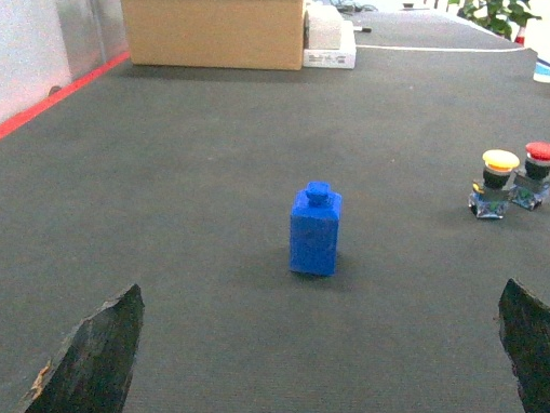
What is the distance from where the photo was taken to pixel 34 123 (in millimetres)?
823

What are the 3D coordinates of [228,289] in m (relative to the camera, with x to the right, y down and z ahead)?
(-0.045, 0.081, 0.427)

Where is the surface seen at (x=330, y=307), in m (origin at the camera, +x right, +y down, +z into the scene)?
(0.051, 0.094, 0.405)

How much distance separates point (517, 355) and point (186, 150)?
0.669 metres

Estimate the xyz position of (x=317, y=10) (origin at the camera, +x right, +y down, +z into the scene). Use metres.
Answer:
(0.123, -0.569, 1.268)

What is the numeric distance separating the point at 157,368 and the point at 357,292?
0.193 metres

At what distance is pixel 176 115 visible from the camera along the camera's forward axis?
868 millimetres

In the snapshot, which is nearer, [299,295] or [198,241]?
[299,295]

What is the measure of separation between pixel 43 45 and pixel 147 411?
0.905 metres

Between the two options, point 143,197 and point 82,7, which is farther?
point 82,7

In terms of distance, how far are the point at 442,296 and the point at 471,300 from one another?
27 mm

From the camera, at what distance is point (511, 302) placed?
0.317ft

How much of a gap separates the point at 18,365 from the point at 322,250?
0.900ft

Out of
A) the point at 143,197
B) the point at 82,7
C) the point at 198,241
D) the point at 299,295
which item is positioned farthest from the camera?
the point at 82,7

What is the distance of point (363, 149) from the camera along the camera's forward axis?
722mm

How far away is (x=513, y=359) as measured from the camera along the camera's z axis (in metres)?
0.095

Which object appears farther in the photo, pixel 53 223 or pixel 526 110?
pixel 526 110

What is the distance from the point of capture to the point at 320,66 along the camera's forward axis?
118.4cm

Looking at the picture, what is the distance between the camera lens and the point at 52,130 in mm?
798

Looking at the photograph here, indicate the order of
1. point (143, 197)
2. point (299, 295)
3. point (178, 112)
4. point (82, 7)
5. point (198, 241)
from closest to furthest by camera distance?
1. point (299, 295)
2. point (198, 241)
3. point (143, 197)
4. point (178, 112)
5. point (82, 7)

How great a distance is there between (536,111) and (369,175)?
50.8 centimetres

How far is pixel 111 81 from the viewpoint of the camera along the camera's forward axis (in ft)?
3.475

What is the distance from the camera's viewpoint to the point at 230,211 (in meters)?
0.552
